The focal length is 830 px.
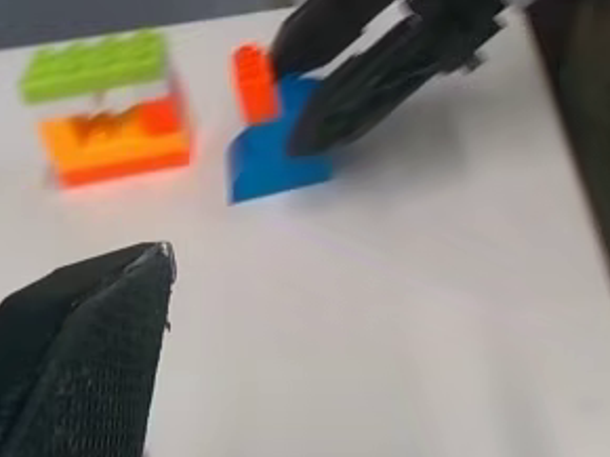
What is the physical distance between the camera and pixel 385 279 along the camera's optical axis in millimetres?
316

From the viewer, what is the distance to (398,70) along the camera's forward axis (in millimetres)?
313

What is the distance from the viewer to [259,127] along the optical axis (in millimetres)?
356

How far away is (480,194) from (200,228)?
0.120m

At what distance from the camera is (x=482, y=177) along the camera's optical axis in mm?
351

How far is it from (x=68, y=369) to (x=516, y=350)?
22.0cm

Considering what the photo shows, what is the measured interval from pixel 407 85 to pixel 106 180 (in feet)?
0.542

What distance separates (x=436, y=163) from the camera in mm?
366

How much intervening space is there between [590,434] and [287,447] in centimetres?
9.3

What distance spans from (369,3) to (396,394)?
0.559 ft

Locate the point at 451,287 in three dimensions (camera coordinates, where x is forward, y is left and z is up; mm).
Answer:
(304, -54, -22)

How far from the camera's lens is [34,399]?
0.230 ft

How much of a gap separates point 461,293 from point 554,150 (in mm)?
95

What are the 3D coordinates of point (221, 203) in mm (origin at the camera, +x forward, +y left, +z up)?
(376, 36, 12)

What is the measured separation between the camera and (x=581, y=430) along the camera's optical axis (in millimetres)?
245

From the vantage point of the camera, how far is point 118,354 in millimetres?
89

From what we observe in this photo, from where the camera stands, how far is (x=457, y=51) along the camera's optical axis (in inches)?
12.28

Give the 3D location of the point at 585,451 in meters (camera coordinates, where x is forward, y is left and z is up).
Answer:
(0.239, -0.083, -0.066)
